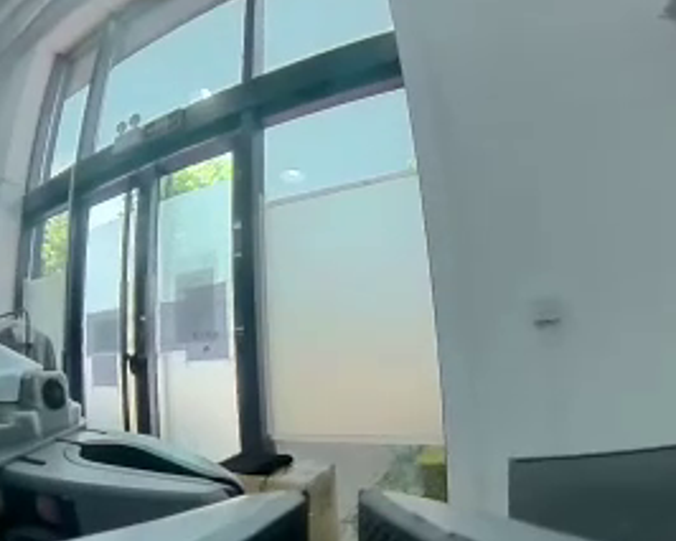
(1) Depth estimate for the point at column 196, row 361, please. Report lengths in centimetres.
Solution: 200.1
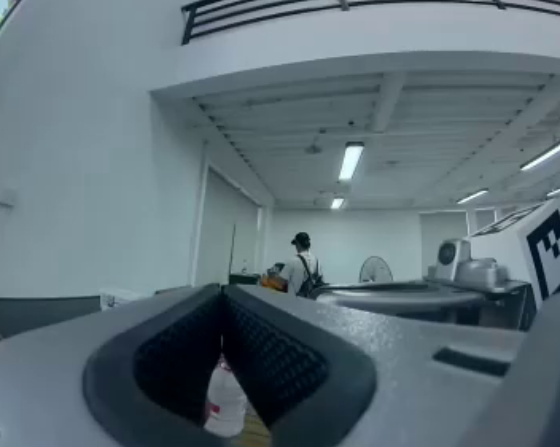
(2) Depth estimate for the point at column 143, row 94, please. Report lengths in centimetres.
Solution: 147.0
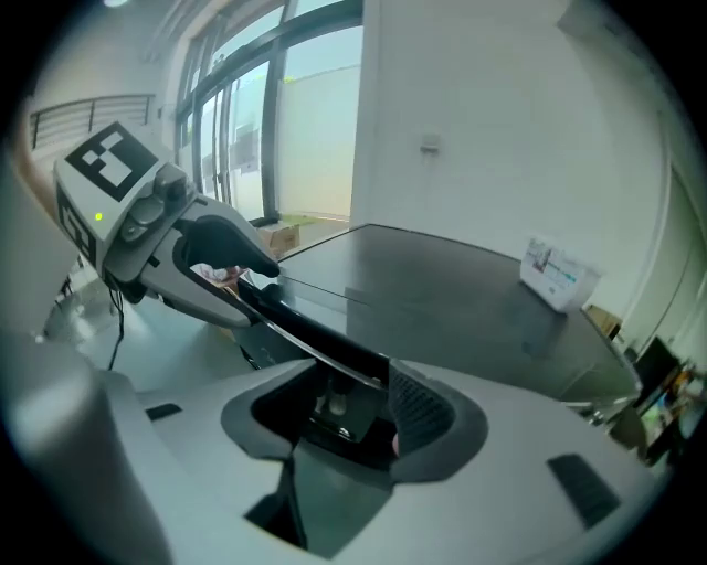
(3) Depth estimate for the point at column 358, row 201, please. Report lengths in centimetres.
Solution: 84.2
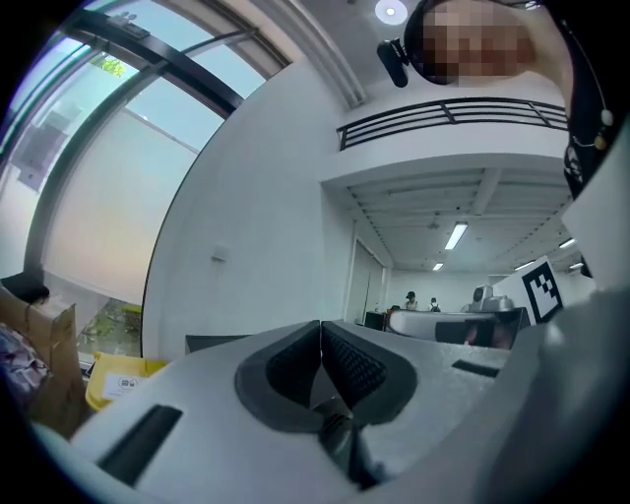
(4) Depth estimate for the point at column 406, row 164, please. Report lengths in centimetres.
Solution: 113.2
